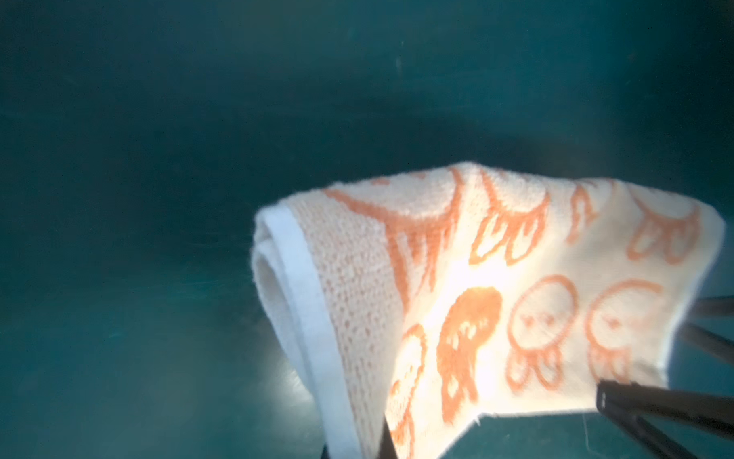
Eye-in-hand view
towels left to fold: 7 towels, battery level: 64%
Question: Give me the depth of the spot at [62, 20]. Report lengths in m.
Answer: 0.098 metres

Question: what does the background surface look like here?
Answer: it's a plain, dark teal surface.

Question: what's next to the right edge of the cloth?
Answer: dark gripper fingers are next to the cloth's right edge.

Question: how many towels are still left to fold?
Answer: 7 towels

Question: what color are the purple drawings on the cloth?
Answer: they're orange, not purple

